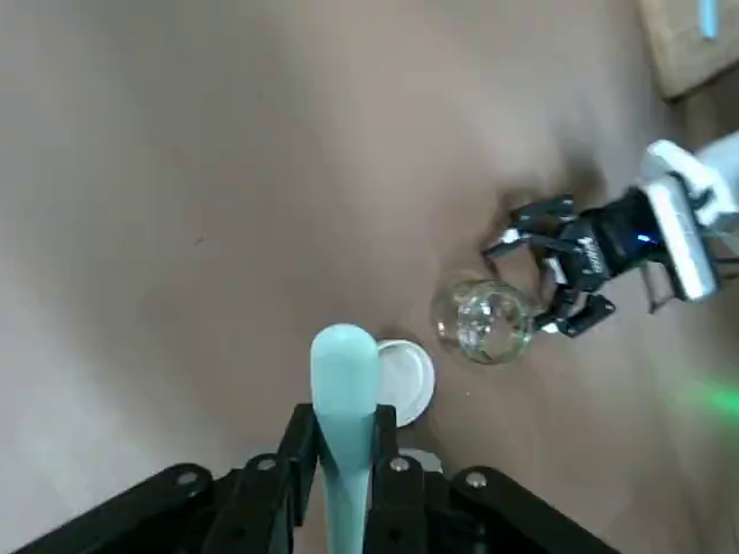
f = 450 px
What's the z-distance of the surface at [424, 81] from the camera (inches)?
Approximately 17.9 in.
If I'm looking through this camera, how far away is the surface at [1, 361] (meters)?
The camera is 0.313 m from the surface at [1, 361].
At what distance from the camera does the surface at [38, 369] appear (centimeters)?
Approximately 32.3 cm.
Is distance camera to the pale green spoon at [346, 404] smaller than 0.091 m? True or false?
false
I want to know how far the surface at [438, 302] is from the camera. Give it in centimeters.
Somewhere near 46.6 cm.
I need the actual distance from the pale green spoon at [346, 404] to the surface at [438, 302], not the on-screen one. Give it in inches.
It comes to 13.2 in.
